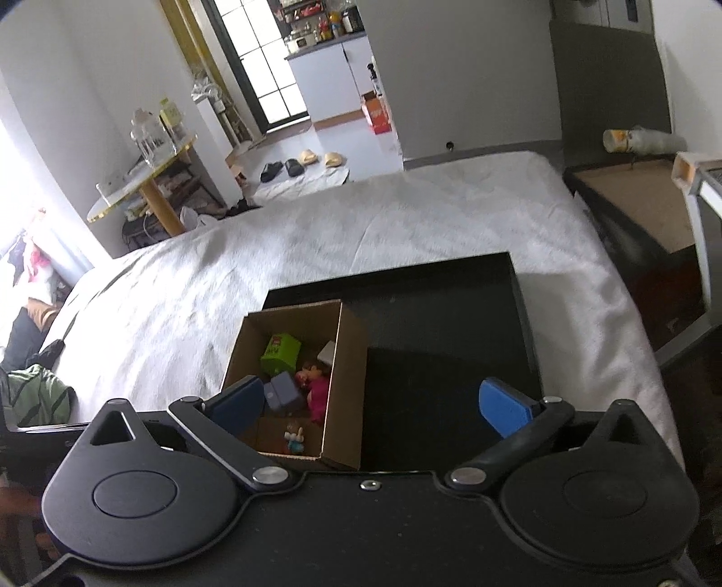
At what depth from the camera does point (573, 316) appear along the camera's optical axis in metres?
0.40

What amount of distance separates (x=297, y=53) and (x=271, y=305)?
2.61 metres

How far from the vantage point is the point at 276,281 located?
0.65m

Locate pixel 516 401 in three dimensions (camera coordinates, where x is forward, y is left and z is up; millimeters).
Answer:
(95, -46, -32)

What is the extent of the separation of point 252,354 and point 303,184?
66.87 inches

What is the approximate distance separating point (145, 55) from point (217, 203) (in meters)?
1.09

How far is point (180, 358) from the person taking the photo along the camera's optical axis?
583 mm

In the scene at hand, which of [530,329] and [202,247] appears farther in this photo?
[202,247]

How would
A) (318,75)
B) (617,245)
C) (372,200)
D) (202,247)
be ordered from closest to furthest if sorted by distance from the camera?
(617,245), (372,200), (202,247), (318,75)

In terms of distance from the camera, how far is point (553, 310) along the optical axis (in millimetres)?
418

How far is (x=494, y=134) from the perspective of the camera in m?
1.53

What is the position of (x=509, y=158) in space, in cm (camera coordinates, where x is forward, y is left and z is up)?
(71.0, -33.6, 33.9)

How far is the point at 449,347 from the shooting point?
1.434 feet

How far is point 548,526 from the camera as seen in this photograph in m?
0.04

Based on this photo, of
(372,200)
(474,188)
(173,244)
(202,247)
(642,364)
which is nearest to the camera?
(642,364)

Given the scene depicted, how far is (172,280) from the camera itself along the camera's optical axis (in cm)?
81.9

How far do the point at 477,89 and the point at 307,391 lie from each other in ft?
5.24

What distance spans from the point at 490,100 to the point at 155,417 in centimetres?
178.8

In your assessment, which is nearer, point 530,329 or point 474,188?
point 530,329

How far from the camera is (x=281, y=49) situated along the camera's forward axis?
8.296 feet

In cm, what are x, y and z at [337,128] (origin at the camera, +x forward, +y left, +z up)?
(258.9, 28.0, 144.6)

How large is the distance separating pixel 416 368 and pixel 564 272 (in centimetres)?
27.2

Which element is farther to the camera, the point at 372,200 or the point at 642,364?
the point at 372,200
